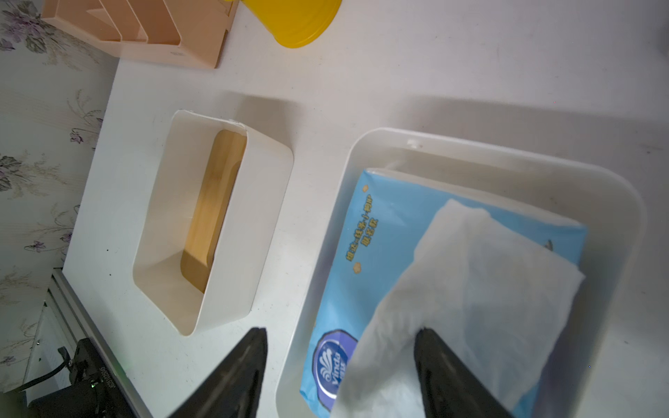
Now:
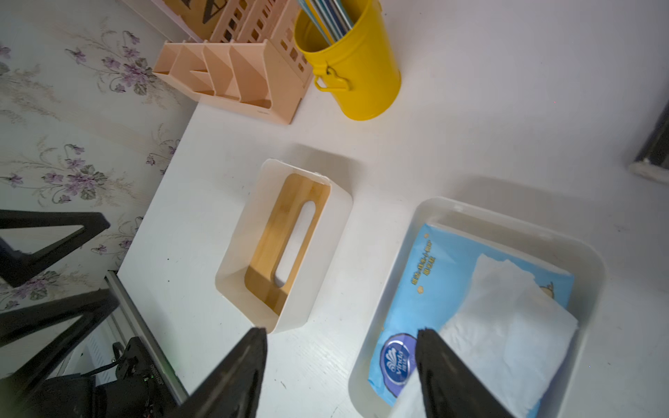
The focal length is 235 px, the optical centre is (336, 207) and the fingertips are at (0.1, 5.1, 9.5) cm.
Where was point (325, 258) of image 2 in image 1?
[260, 233]
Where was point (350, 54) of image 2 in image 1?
out of view
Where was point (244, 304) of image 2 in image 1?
[170, 298]
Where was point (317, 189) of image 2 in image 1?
[243, 144]
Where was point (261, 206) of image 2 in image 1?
[182, 173]
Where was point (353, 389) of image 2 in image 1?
[281, 404]
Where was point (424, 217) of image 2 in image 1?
[369, 163]
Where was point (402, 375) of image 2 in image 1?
[340, 385]
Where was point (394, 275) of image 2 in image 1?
[326, 249]
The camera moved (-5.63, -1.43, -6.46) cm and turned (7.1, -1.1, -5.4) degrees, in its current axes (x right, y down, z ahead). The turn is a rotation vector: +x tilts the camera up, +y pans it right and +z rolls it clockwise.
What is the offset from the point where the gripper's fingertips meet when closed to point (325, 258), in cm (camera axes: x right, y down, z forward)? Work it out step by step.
Same point in image 1: (260, 233)
Lens distortion: small
Corrected for the turn = (260, 233) rotated by (-7.1, 1.1, 5.4) degrees = (260, 256)
Parallax in x = 260 − 325 = -65 px
Pixels from centre = 260 − 336 = -76 px
Depth = (focal length × move right − pixels from centre × move ahead) / parallax = (235 × (-5.63) − (-76) × (-6.46)) / (-65) = (-1323.05 − 490.96) / (-65) = -1814.01 / (-65) = 27.9 cm
Right of the camera ≈ -1.4 cm
Down from the camera ≈ 5.6 cm
Offset = (right, down, depth) − fingertips = (-1.4, 5.6, 27.9) − (0.1, 5.1, 9.5) = (-1.5, 0.5, 18.4) cm
Between the fingers? no
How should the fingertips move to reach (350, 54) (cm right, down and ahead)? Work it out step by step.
Same point in image 1: out of view, so can't triangulate
Estimated depth ≈ 23.3 cm
Right of the camera ≈ 1.3 cm
Down from the camera ≈ -14.1 cm
Offset = (right, down, depth) − fingertips = (1.3, -14.1, 23.3) − (0.1, 5.1, 9.5) = (1.2, -19.2, 13.8) cm
Between the fingers? no
